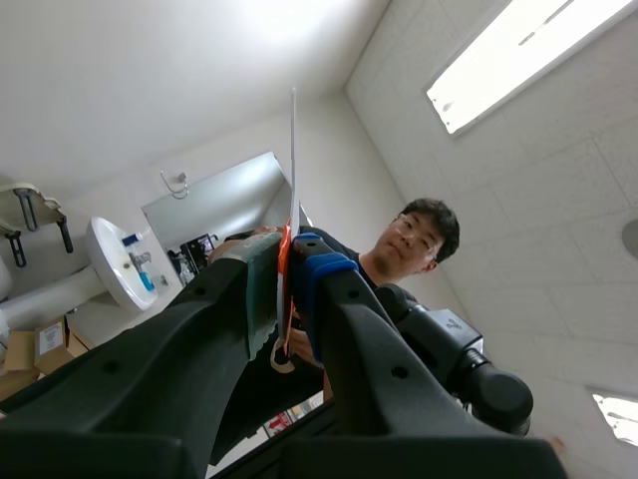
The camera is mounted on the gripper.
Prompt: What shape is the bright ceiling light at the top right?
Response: A long rectangle

Prompt: Report the depth value at the spot at pixel (576, 280). I need it in metres. Answer in JSON.
Response: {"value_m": 1.73}

Prompt: Where along the depth axis is the spot at pixel (477, 275), counting from the camera, in metres? Answer in JSON.
Response: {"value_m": 2.37}

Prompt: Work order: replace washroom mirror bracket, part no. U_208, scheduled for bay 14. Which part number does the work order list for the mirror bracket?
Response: The work order lists part number U_208.

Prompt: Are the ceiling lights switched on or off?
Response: Switched on

Prompt: What is the distance between the camera and the spot at pixel (529, 193), in metres? Answer in JSON.
Response: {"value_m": 1.70}

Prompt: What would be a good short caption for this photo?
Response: Robot gripper's view in a washroom

